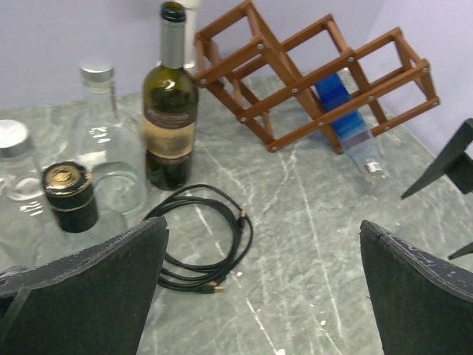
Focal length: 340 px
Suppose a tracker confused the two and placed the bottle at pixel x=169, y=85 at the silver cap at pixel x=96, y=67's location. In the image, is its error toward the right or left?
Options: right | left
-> left
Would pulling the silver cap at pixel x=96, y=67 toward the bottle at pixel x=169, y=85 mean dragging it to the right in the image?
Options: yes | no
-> yes
